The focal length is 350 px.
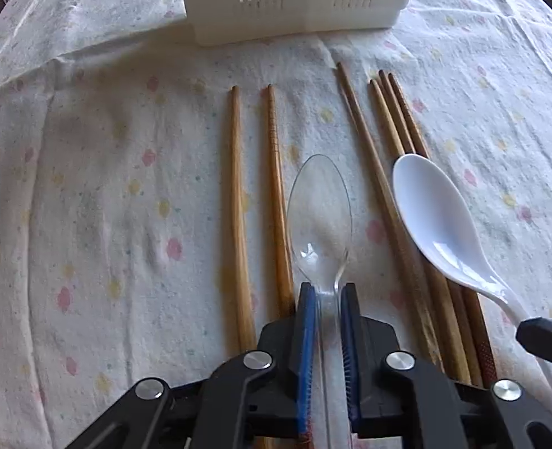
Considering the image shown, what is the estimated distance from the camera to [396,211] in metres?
0.143

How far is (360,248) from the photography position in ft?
0.462

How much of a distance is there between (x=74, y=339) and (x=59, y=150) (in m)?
0.101

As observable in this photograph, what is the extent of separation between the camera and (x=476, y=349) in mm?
121

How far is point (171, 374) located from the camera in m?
0.124

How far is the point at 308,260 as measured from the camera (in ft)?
0.458

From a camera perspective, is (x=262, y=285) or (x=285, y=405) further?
(x=262, y=285)

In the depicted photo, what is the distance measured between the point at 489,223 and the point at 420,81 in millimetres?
91

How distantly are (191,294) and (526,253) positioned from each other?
0.157 metres

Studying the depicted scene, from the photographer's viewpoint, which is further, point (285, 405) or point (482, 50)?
point (482, 50)

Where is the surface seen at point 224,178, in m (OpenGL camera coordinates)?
(-0.023, 0.020, -0.153)

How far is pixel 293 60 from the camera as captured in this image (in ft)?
0.583

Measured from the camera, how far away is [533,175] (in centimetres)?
15.2

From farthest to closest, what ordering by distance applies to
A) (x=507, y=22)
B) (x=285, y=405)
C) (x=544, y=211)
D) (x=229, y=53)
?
(x=507, y=22) > (x=229, y=53) > (x=544, y=211) > (x=285, y=405)

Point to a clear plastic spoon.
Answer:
(321, 213)

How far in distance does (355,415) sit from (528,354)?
0.368 feet

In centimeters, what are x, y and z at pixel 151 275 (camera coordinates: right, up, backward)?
(-5.3, -2.1, -13.8)

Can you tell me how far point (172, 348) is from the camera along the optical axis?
0.128m
